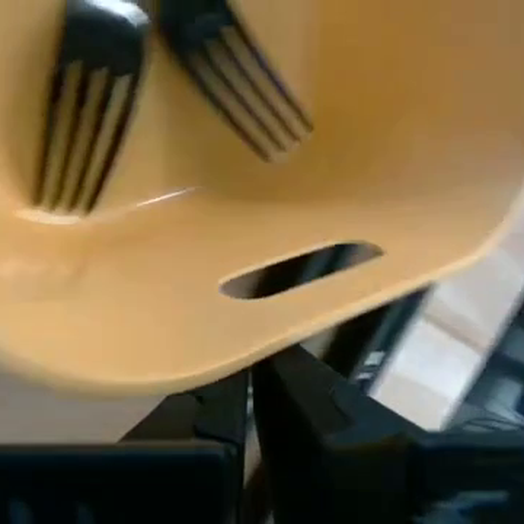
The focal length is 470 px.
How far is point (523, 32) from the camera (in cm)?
11.6
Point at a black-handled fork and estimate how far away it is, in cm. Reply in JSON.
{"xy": [216, 51], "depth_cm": 14.4}
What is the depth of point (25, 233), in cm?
13.3
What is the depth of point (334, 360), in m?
0.198
